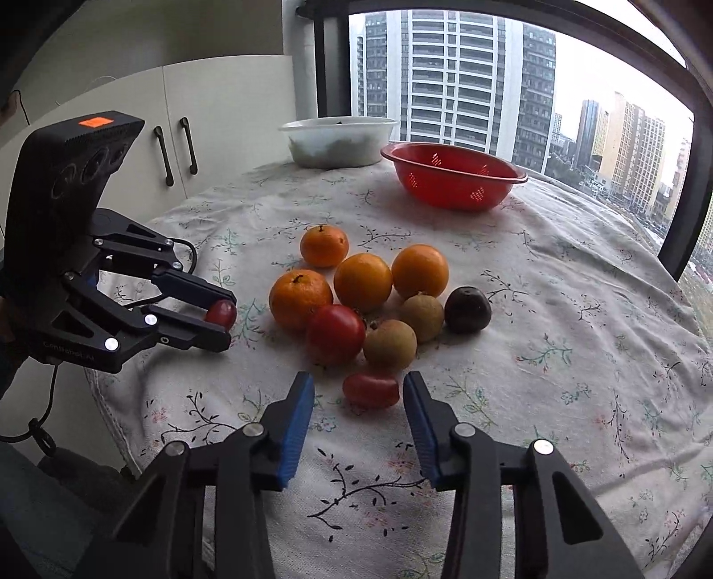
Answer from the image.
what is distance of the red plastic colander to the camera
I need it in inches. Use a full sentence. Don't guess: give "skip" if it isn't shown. The estimated depth of the red plastic colander from the camera is 10.0 inches.
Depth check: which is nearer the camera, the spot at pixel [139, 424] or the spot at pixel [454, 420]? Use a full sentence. From the camera's viewpoint, the closer of the spot at pixel [139, 424] and the spot at pixel [454, 420] is the spot at pixel [454, 420].
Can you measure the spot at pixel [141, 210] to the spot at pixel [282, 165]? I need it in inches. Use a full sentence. The spot at pixel [282, 165] lies at a distance from the spot at pixel [141, 210] of about 11.8 inches.
